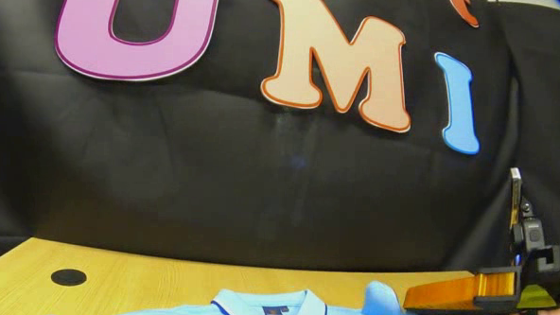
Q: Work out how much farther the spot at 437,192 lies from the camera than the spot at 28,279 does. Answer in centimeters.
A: The depth of the spot at 437,192 minus the depth of the spot at 28,279 comes out to 34.6 cm.
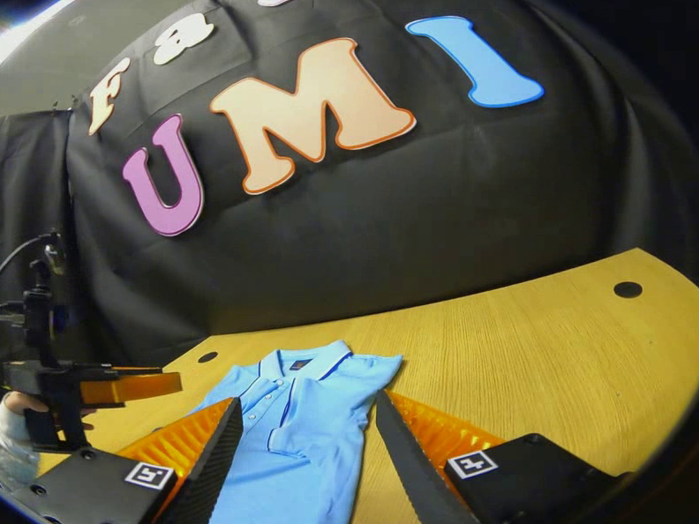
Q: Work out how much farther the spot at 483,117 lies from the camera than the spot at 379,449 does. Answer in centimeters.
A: The depth of the spot at 483,117 minus the depth of the spot at 379,449 comes out to 19.3 cm.
